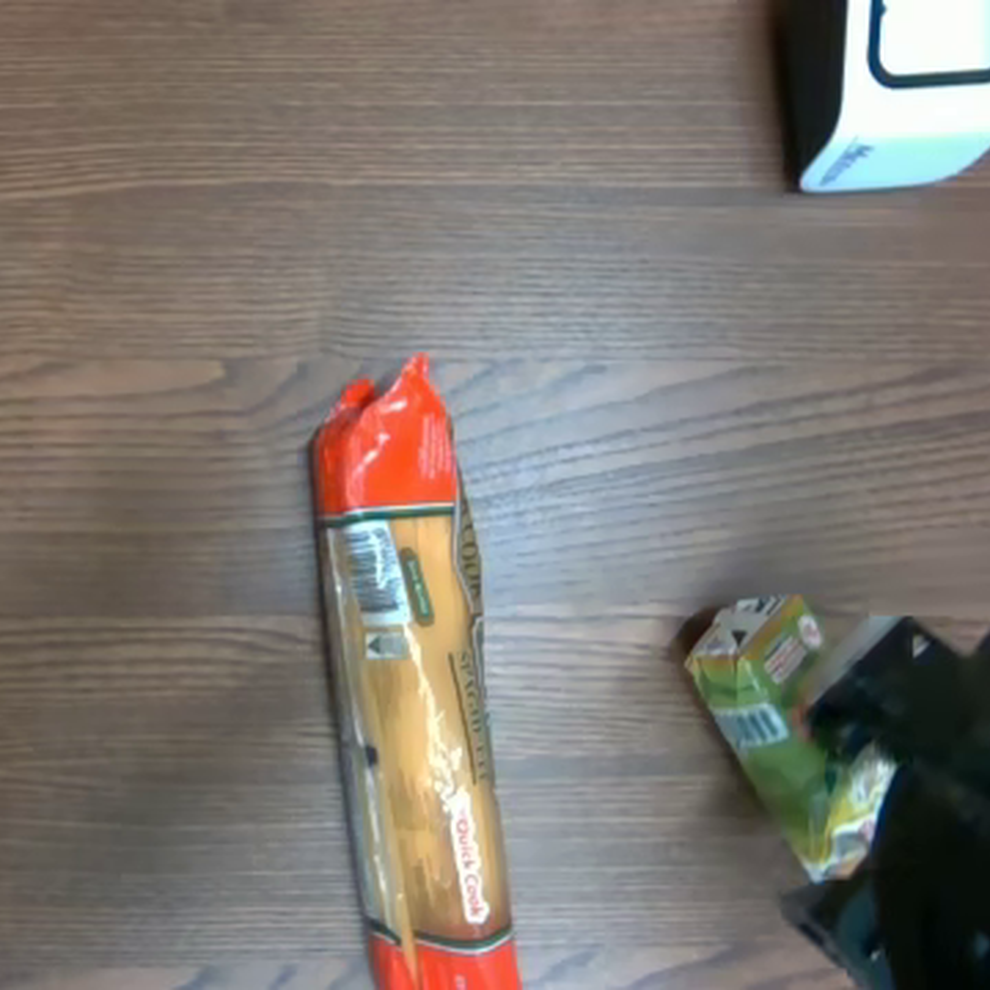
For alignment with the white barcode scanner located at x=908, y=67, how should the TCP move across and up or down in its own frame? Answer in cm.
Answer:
Right: 23.0 centimeters, then up: 7.1 centimeters.
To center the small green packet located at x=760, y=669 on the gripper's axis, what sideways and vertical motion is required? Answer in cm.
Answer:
Right: 15.0 centimeters, then down: 15.1 centimeters.
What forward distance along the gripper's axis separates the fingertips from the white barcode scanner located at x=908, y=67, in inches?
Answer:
14.6 inches.
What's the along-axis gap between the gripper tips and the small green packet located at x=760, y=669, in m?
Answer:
0.225 meters.
